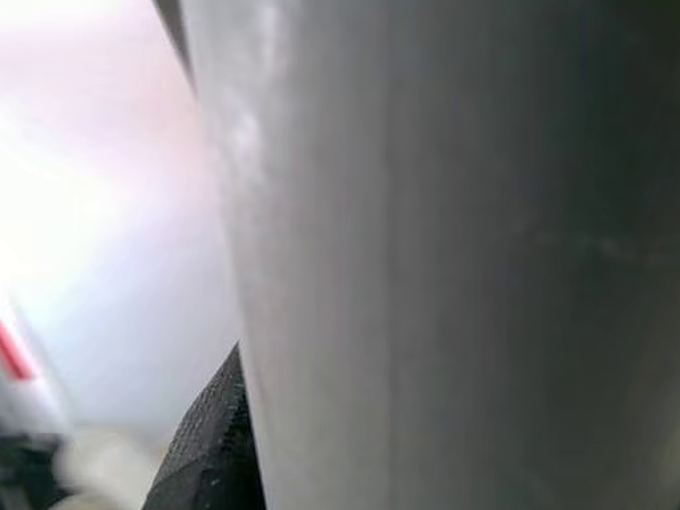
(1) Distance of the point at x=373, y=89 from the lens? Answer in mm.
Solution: Depth: 45mm.
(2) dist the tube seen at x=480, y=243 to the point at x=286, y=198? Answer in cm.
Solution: approx 1.9cm
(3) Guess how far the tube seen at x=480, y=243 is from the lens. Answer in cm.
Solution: That's 4.7cm.
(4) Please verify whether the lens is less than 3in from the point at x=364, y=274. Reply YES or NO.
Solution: YES.
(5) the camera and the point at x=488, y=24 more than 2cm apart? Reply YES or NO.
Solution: YES.
